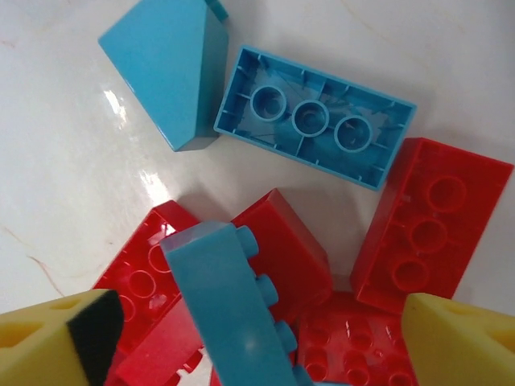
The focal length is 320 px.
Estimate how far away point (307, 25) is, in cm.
12.7
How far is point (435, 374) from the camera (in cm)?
7.6
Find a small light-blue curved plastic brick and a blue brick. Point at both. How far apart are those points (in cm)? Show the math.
Small light-blue curved plastic brick: at (166, 47), depth ≈ 10.6 cm
Blue brick: at (311, 117), depth ≈ 11.7 cm
Difference in the image plane ≈ 5.5 cm
Depth difference = 11.7 - 10.6 = 1.1 cm
Straight-line distance = √(difference in the image plane² + depth difference²) = √(5.5² + 1.1²) = 5.6 cm
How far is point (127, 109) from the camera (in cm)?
14.4
